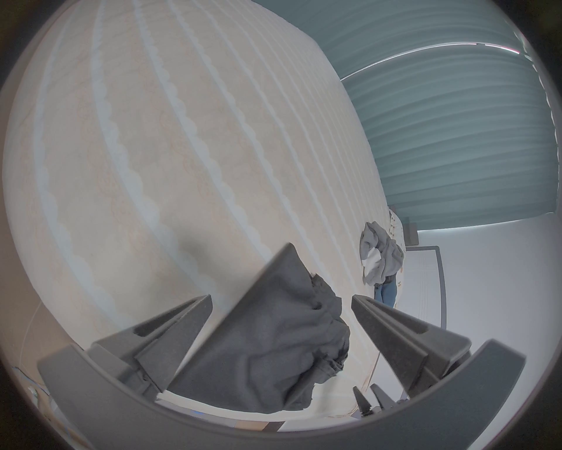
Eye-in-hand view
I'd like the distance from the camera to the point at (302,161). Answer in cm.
Around 26.6 centimetres.
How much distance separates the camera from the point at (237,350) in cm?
Around 13.3 centimetres.
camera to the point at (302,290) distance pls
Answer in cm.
Around 21.0 centimetres.
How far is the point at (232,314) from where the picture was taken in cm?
Around 13.8 centimetres.
